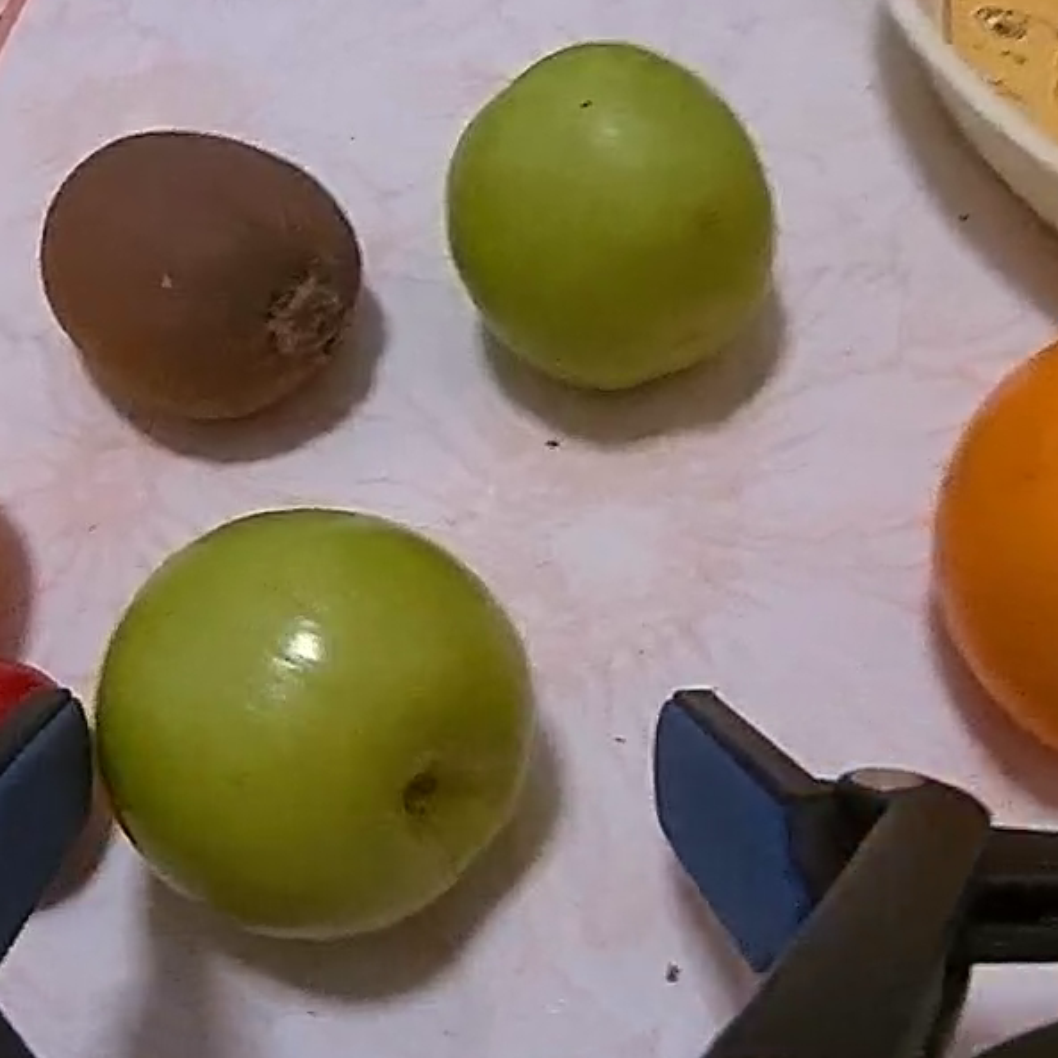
- For someone facing the lens head-on, which arm, right or left, could reach the green apple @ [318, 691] without crossing their body?
= right
- Is it true that the green apple is anywhere but the left half of the image?
= no
